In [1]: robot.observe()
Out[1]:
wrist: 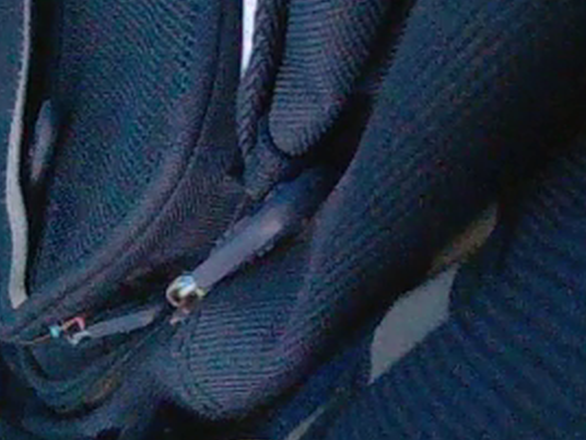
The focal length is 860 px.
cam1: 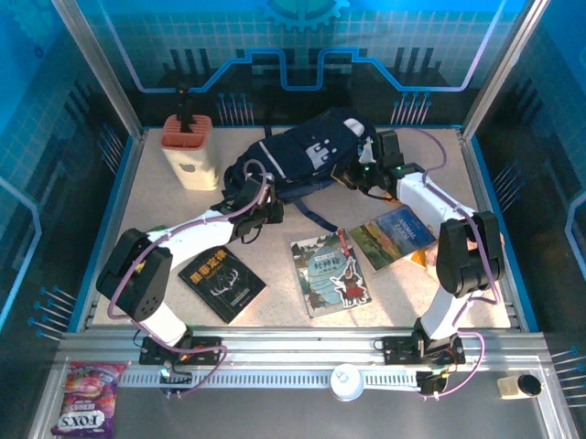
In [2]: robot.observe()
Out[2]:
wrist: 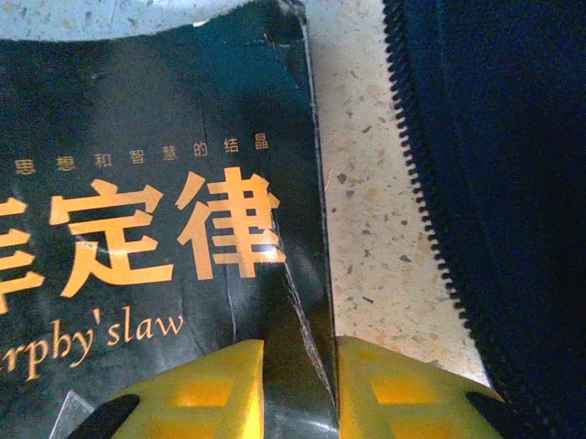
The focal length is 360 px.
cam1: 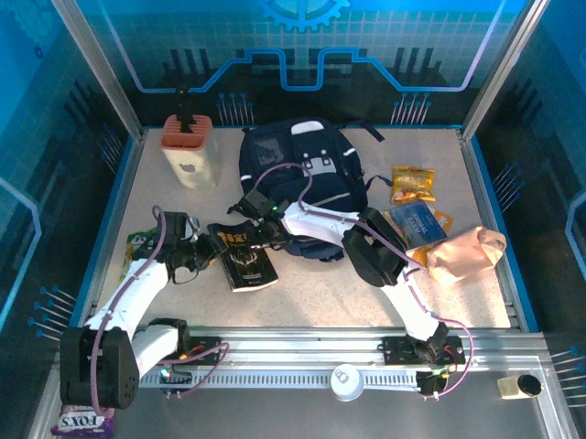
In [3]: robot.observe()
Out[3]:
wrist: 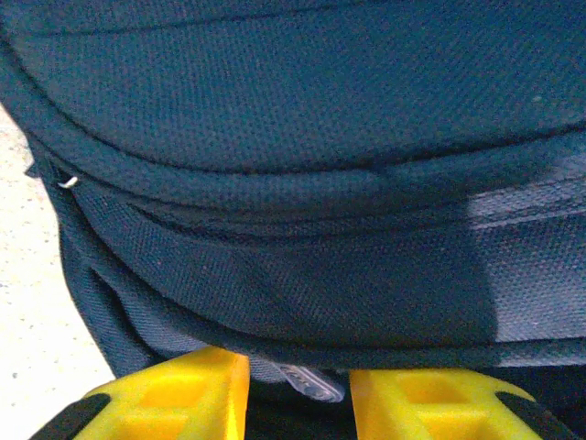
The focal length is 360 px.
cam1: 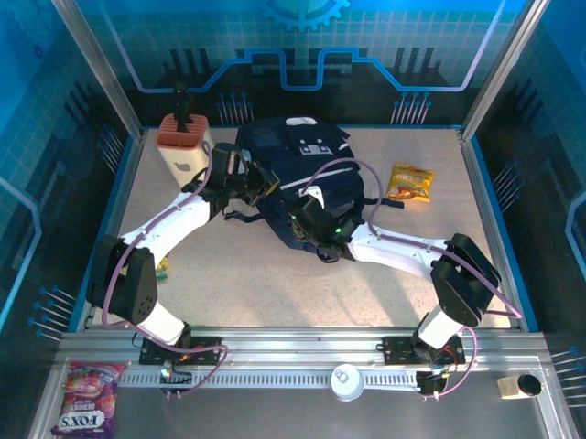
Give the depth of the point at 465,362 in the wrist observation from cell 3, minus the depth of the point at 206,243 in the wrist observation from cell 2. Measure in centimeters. -2.2 centimetres
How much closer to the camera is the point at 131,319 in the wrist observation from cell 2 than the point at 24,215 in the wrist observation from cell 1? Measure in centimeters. 12.8 centimetres
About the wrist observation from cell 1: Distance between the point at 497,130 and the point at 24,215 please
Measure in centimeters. 17.1 centimetres
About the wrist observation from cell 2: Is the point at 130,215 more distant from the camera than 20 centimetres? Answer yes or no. no
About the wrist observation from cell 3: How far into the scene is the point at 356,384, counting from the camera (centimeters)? 8.1 centimetres
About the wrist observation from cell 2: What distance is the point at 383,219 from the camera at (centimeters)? 9.2 centimetres
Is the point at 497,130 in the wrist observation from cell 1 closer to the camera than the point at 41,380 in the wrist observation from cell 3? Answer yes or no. yes
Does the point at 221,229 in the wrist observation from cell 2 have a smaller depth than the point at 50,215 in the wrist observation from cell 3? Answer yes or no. yes
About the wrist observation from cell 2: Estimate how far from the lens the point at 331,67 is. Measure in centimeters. 8.8 centimetres
